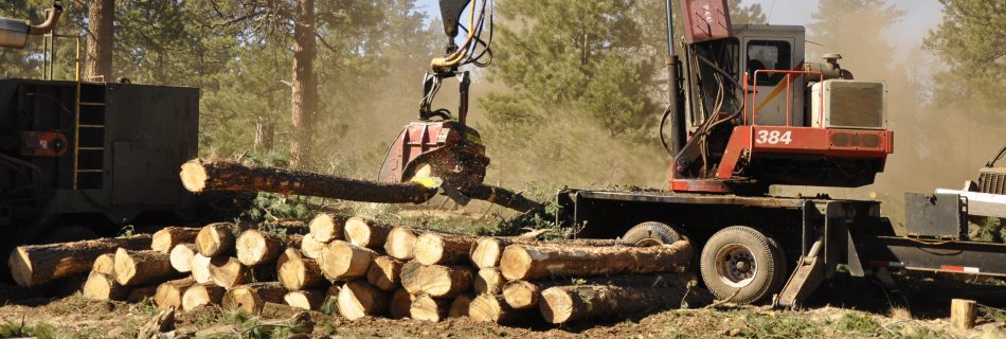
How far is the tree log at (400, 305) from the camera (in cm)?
985.2
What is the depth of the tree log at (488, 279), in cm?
944.5
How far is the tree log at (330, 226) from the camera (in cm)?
993.0
